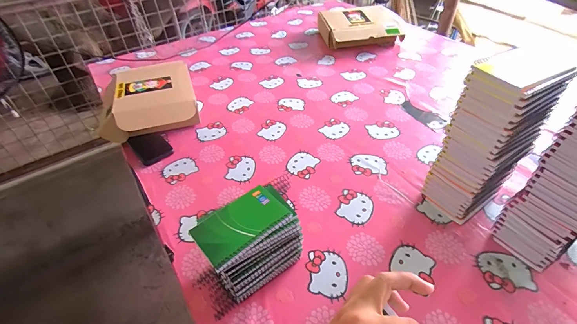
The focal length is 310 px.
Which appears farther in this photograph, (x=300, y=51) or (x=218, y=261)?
(x=300, y=51)

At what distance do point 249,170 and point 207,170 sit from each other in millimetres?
103

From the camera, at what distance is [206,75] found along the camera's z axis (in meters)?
1.067

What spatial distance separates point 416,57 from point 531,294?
88.7cm

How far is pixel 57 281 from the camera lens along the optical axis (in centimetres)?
138.2

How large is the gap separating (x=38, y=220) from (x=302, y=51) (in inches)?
57.63

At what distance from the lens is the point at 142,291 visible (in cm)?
141.7

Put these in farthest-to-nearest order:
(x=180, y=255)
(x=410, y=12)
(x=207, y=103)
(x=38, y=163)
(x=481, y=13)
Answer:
(x=410, y=12) → (x=481, y=13) → (x=38, y=163) → (x=207, y=103) → (x=180, y=255)

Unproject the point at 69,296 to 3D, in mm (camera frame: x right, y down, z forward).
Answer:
(-960, 591, 1341)

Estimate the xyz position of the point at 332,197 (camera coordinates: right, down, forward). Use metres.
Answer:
(0.094, 0.076, 0.647)

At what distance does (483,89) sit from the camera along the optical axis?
458 millimetres

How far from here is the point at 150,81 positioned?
886mm

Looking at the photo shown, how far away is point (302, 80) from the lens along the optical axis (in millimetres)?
1006

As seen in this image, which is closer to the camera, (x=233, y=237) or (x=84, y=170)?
(x=233, y=237)

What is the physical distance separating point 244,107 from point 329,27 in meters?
0.501

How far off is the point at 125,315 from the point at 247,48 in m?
1.244

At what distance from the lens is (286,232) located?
45.7 centimetres

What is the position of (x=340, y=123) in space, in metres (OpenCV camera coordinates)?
(0.142, -0.105, 0.828)

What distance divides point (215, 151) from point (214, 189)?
0.420ft

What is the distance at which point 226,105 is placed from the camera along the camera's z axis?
0.909 m

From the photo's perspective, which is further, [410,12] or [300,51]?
[410,12]

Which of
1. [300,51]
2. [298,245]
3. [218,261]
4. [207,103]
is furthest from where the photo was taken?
[300,51]

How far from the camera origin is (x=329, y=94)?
3.056 ft
